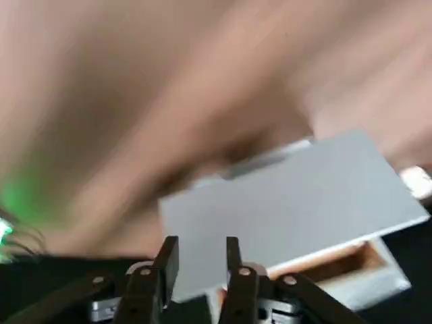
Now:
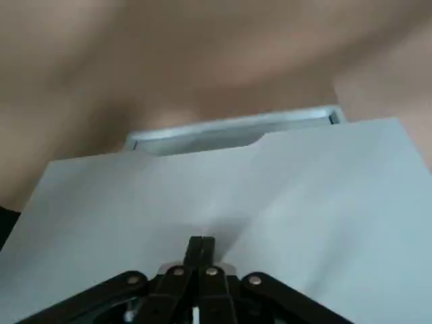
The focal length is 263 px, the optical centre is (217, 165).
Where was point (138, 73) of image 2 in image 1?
[196, 151]
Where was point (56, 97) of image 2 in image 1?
[141, 177]
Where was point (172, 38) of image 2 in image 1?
[217, 131]
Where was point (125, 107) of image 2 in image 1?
[185, 170]
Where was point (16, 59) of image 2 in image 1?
[121, 164]
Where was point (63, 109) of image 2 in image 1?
[144, 182]
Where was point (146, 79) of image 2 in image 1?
[200, 153]
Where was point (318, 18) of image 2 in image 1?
[297, 103]
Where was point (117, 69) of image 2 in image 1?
[183, 153]
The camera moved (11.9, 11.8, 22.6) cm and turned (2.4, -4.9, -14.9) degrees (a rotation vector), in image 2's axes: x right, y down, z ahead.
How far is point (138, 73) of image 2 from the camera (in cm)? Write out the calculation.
Same point in image 1: (196, 151)
Lens distortion: small
Corrected for the turn = (196, 151) rotated by (-2.4, 4.9, 14.9) degrees = (221, 160)
Disparity in y = 160 - 73 = 87 px
Pixels from centre = 160 - 165 = -5 px
Depth = (focal length * move down - pixels from centre * move ahead) / disparity = (263 * 11.8 - (-5) * 22.6) / 87 = (3103.4 - (-113)) / 87 = 3216.4 / 87 = 37.0 cm
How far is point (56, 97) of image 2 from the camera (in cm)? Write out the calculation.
Same point in image 1: (141, 177)
Lens distortion: small
Corrected for the turn = (141, 177) rotated by (-2.4, 4.9, 14.9) degrees = (163, 171)
Disparity in x = 163 - 56 = 107 px
Pixels from centre = 163 - 217 = -54 px
Depth = (focal length * move right - pixels from centre * move ahead) / disparity = (263 * 11.9 - (-54) * 22.6) / 107 = (3129.7 - (-1220.4)) / 107 = 4350.1 / 107 = 40.7 cm
